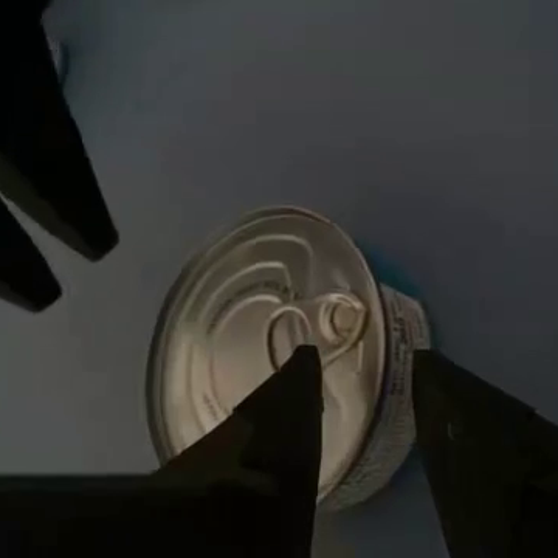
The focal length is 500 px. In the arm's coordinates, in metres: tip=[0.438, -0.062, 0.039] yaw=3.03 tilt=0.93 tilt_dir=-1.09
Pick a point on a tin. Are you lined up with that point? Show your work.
Tin: at (276, 292)
Where the gripper would land if lowered straight down: (392, 375)
Offset right in the image ≈ -0.033 m
Offset up in the image ≈ 0.025 m
Image right, in the arm's axes = (cos(yaw), sin(yaw)) = (cos(3.03), sin(3.03)) = (-0.994, 0.111)
Image up, in the arm's axes = (-sin(yaw), cos(yaw)) = (-0.111, -0.994)
Move = offset right × image right + offset up × image up = -0.033 × (-0.994, 0.111) + 0.025 × (-0.111, -0.994) = (0.030, -0.029) m
Target = tip + move = (0.438, -0.062) + (0.030, -0.029) = (0.468, -0.091) m
Length of the move = √(0.030² + (-0.029)²) = 0.042 m
Lined up (within 0.02 m)? 0.042 ≥ 0.02, so no
